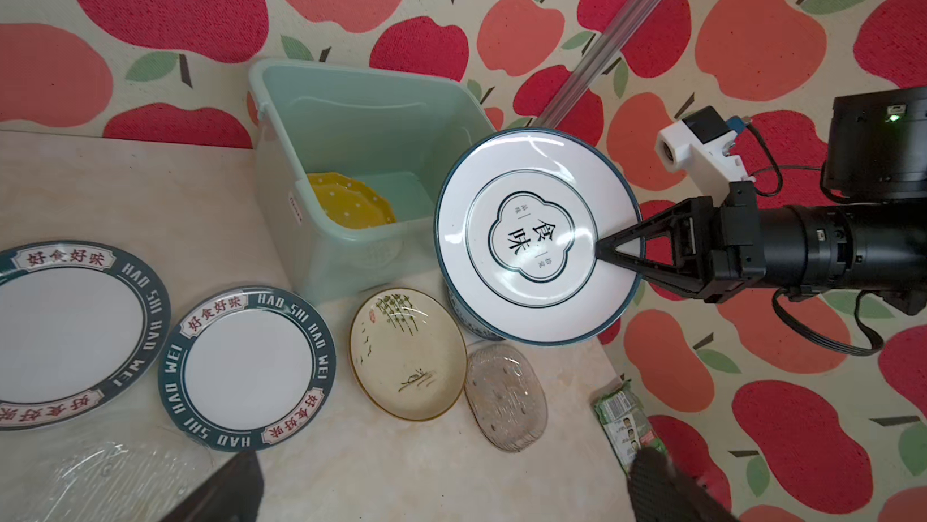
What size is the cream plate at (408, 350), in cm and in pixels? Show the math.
Actual span ≈ 17.2 cm
Opposite edges: (408, 289), (408, 419)
Apparent span = 419 − 289 = 130 px
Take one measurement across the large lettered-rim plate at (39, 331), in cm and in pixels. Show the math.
Actual span ≈ 17.7 cm
Opposite edges: (37, 243), (43, 425)
Apparent span = √((43 − 37)² + (425 − 243)²) = 182 px
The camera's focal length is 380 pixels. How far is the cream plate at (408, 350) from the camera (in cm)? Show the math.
Depth = focal length × actual span / apparent span = 380 × 17.2 / 130 = 50.3 cm
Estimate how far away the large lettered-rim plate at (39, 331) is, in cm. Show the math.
Depth = focal length × actual span / apparent span = 380 × 17.7 / 182 = 37.0 cm
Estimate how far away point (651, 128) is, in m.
0.728
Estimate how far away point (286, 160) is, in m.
0.394
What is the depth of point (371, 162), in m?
0.664
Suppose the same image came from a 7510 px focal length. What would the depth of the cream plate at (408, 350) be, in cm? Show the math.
Depth = focal length × actual span / apparent span = 7510 × 17.2 / 130 = 993.6 cm
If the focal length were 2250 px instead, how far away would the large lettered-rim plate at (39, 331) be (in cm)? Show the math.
Depth = focal length × actual span / apparent span = 2250 × 17.7 / 182 = 218.8 cm
